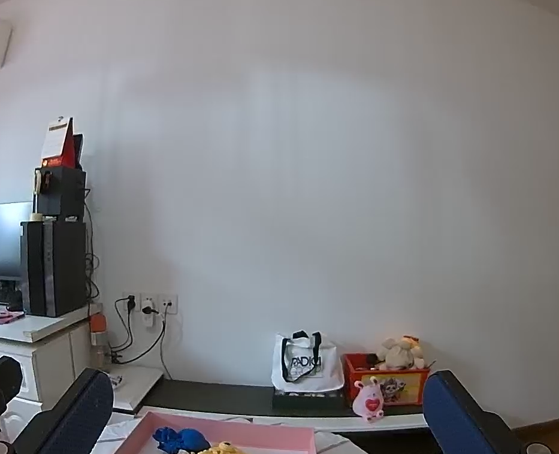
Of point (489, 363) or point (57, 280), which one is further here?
point (489, 363)

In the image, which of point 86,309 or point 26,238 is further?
point 86,309

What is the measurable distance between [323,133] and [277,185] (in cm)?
31.8

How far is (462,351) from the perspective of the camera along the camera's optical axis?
1.599 m

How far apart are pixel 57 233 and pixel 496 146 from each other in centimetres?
208.3

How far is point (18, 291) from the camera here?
4.880ft

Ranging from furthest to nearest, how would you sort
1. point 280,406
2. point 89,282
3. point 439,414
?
point 89,282 > point 280,406 > point 439,414

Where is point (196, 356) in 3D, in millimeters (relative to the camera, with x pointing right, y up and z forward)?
(-382, -587, 1592)

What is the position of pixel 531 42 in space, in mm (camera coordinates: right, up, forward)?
(1530, 1171, 1660)

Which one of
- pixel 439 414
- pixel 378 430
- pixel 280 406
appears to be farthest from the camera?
pixel 280 406

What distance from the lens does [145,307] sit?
1596 mm

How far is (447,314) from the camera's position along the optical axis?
1603 millimetres

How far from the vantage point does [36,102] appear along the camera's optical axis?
1.645m

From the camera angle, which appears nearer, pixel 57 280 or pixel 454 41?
pixel 57 280

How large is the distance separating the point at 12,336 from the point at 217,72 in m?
1.431

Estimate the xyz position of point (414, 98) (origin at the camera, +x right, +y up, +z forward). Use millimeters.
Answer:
(654, 634, 1639)

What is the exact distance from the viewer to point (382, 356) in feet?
5.020

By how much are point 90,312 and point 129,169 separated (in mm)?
687

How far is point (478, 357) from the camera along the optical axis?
1.599 metres

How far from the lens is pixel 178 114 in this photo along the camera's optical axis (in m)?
1.630

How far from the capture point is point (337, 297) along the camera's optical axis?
160.3cm

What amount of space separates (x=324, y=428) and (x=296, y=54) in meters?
1.629

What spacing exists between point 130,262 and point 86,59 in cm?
113.6
